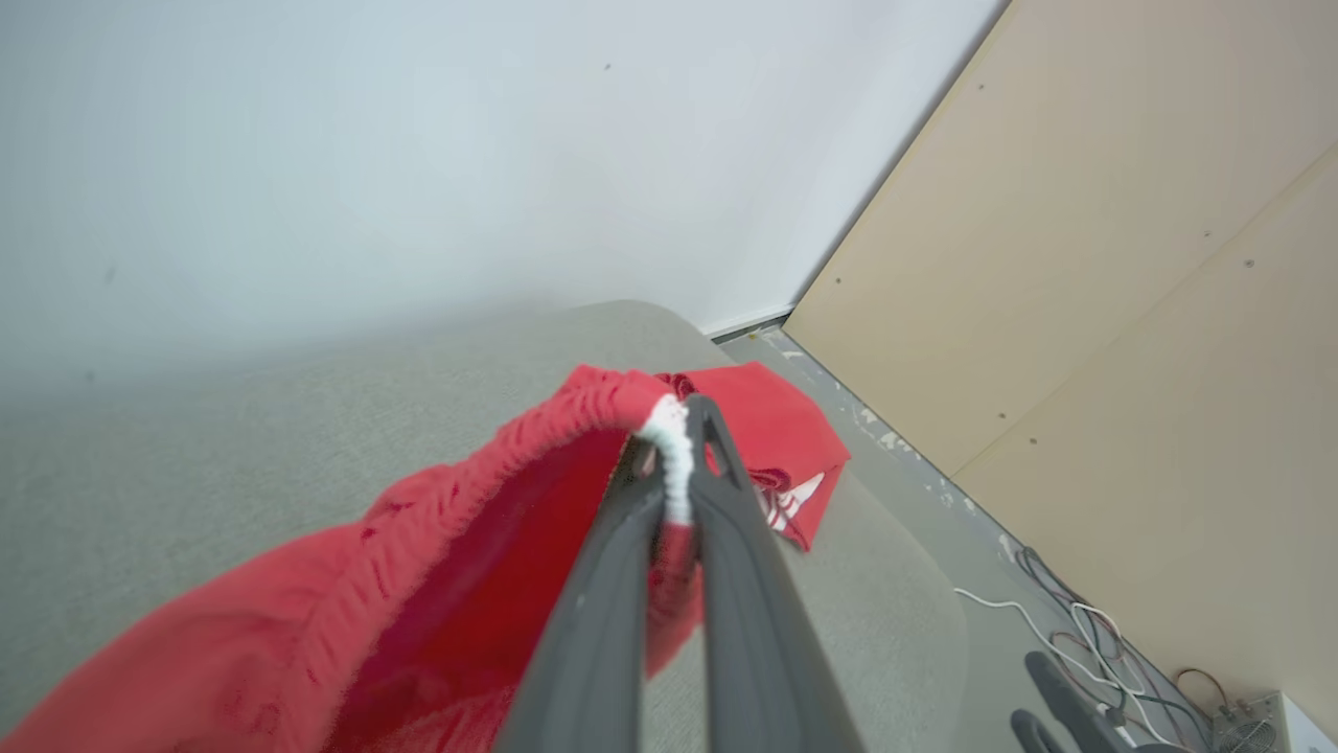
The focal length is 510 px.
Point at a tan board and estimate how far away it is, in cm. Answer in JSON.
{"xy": [1135, 116], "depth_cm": 85.7}
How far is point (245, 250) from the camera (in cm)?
38.0
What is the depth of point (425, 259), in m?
0.503
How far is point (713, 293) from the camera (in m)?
1.011
